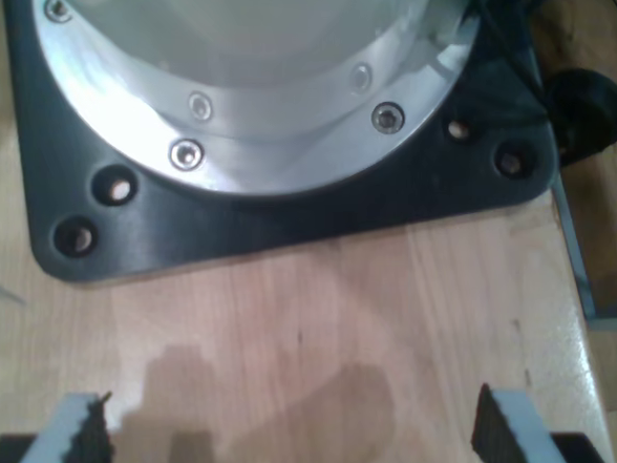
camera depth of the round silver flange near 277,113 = 156 millimeters
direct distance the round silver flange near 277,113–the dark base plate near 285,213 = 31 millimeters
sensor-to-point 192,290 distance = 178 millimeters
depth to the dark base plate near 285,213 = 175 millimeters
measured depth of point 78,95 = 169 millimeters
